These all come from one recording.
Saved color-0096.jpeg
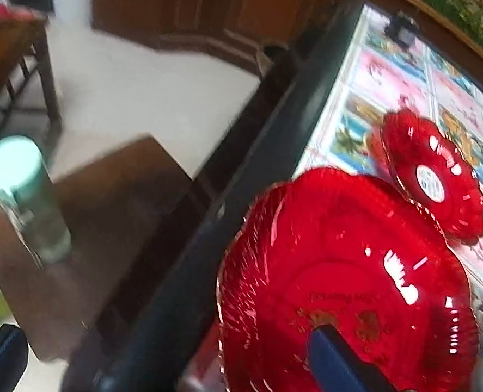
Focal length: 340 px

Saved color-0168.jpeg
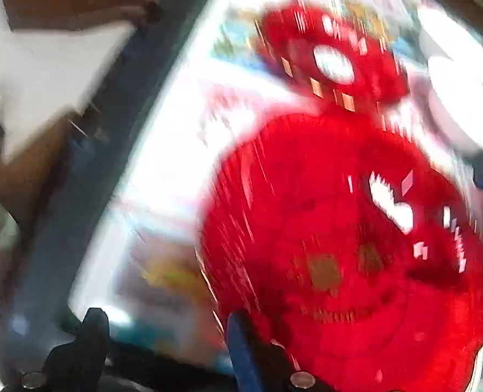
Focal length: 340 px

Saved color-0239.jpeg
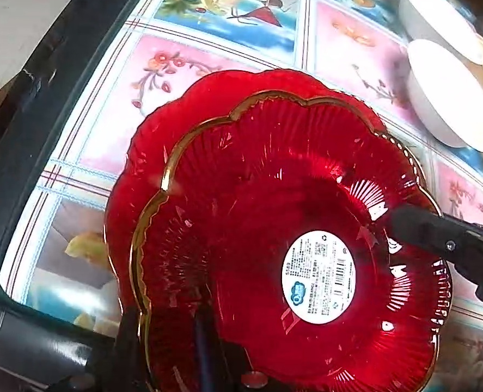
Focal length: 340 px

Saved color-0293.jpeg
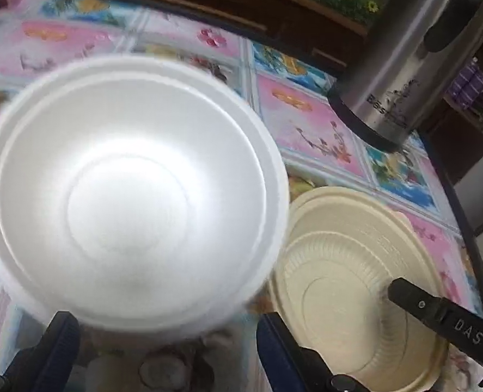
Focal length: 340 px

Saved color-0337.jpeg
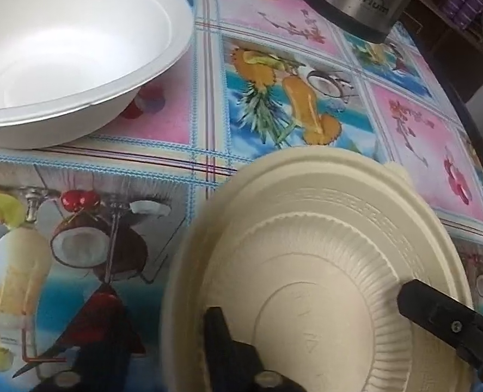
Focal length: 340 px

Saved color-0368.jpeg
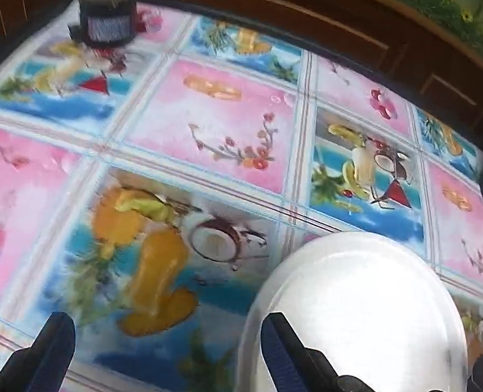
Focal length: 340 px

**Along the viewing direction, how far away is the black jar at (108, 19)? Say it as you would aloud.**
two hundred sixty-nine millimetres

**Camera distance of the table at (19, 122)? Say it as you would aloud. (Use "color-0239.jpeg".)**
one hundred seventy-five millimetres

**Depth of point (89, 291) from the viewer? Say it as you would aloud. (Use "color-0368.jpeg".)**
one hundred sixty-nine millimetres

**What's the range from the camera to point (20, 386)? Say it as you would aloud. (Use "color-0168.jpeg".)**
fifty-six millimetres

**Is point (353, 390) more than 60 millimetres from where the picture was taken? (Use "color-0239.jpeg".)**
yes

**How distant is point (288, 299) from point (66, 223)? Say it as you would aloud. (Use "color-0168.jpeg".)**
one hundred thirty-nine millimetres

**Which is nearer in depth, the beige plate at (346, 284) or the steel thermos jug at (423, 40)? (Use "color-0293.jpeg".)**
the beige plate

